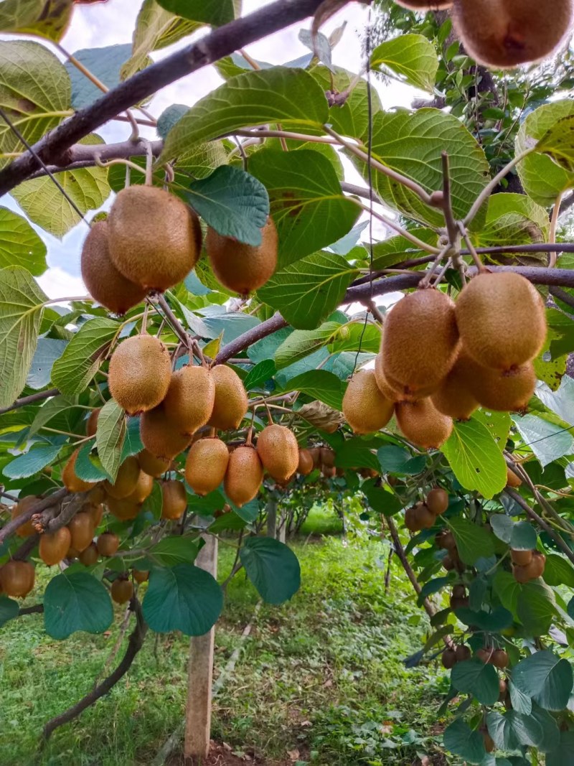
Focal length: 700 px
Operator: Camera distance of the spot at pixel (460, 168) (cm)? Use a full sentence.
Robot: The distance from the camera to the spot at pixel (460, 168) is 51.7 cm.
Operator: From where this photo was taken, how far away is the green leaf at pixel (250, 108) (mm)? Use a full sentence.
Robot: The distance from the camera to the green leaf at pixel (250, 108) is 421 mm.
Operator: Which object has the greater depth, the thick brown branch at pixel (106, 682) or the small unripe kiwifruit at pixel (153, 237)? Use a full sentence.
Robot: Of the thick brown branch at pixel (106, 682) and the small unripe kiwifruit at pixel (153, 237), the more remote from the camera is the thick brown branch.
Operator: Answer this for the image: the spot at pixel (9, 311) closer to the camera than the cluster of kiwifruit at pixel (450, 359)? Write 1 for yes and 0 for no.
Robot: 0
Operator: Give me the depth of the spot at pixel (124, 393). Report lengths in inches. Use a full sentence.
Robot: The camera sees the spot at pixel (124, 393) at a depth of 21.2 in.
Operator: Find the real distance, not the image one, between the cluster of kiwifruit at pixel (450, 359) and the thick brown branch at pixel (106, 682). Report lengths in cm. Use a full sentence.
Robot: As the crow flies, the cluster of kiwifruit at pixel (450, 359) to the thick brown branch at pixel (106, 682) is 165.0 cm.
